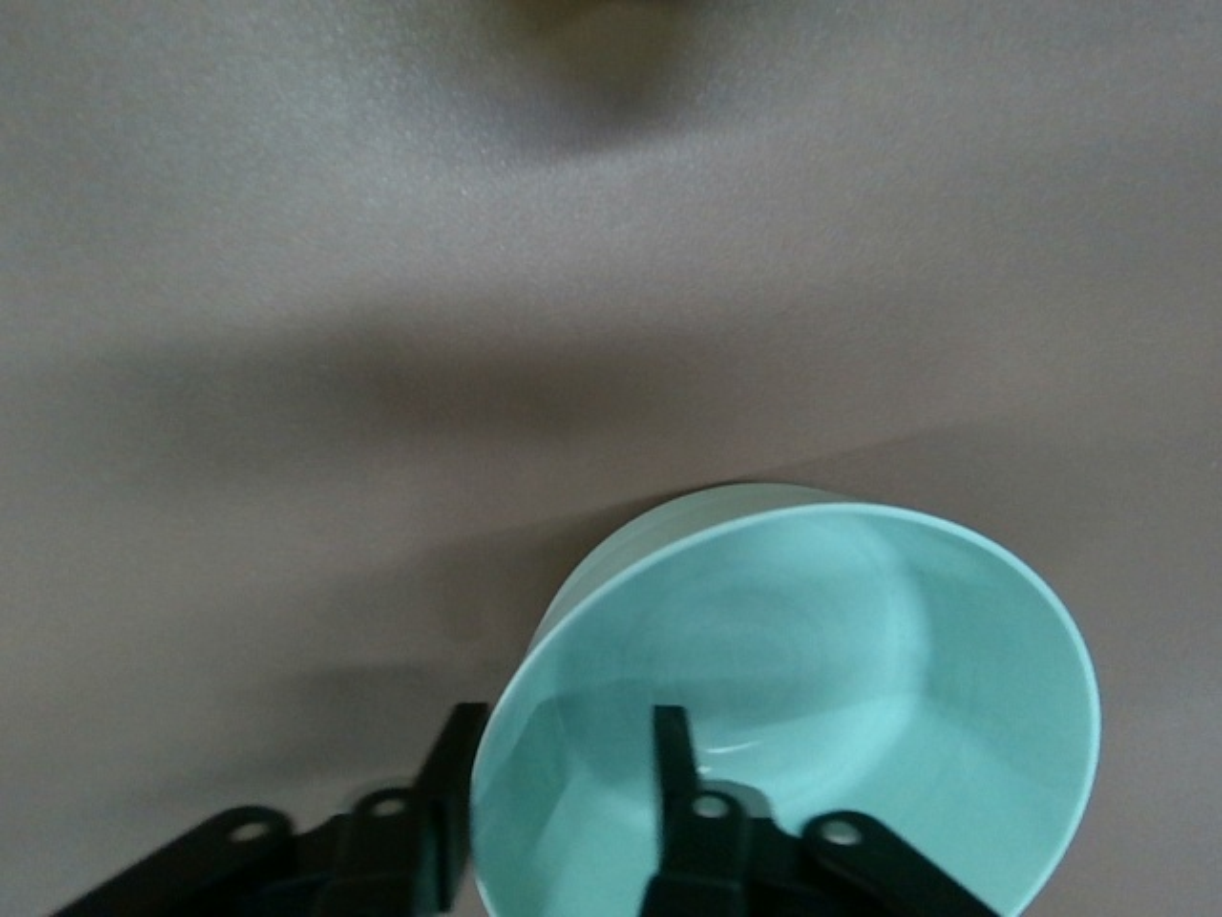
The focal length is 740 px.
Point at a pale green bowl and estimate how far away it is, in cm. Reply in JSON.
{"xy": [863, 658], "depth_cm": 17.9}
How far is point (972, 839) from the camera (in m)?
0.163
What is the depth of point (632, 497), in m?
0.159
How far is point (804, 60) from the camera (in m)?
0.136
